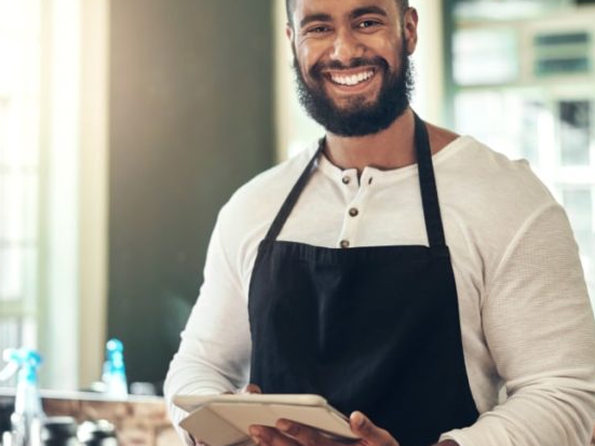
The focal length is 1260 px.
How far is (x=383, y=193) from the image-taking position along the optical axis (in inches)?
82.8

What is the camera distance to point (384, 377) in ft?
6.43

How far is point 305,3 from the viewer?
2165 millimetres

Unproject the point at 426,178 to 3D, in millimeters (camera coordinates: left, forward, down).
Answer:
(-214, 2088, -74)

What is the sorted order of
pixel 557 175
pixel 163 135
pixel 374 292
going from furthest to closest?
1. pixel 163 135
2. pixel 557 175
3. pixel 374 292

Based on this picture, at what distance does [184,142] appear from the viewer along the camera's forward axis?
3.07 meters

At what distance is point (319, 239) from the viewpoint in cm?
212

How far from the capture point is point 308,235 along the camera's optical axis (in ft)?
7.02

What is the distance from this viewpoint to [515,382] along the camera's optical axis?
1927mm

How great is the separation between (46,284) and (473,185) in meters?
1.58

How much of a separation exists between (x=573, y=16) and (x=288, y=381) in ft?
3.53

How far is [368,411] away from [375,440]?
0.19 metres

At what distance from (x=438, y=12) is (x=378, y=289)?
90cm

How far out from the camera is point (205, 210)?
9.81 ft

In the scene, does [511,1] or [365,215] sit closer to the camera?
[365,215]

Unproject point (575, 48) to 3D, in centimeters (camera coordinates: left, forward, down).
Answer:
(-57, 257, -36)

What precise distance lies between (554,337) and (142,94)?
5.01ft

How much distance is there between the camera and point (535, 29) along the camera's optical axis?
2.64 m

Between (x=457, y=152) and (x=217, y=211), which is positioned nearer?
(x=457, y=152)

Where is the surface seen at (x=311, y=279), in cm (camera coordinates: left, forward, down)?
(-2, 206, 9)

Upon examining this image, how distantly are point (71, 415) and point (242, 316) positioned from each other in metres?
1.02

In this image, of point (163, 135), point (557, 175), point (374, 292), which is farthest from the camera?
point (163, 135)

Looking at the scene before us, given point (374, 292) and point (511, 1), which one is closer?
point (374, 292)
